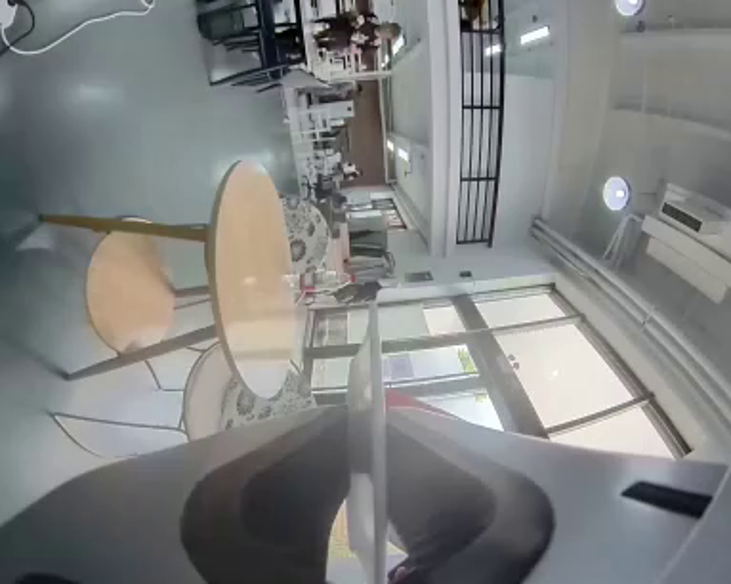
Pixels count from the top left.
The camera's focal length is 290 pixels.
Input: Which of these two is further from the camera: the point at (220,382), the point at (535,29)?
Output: the point at (535,29)
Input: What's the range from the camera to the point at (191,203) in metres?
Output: 1.47 m
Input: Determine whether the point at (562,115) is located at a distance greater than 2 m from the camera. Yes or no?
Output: yes
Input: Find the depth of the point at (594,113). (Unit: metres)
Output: 3.61 m
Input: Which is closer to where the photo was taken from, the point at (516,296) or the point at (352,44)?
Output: the point at (352,44)
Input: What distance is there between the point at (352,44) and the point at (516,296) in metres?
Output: 4.17 m
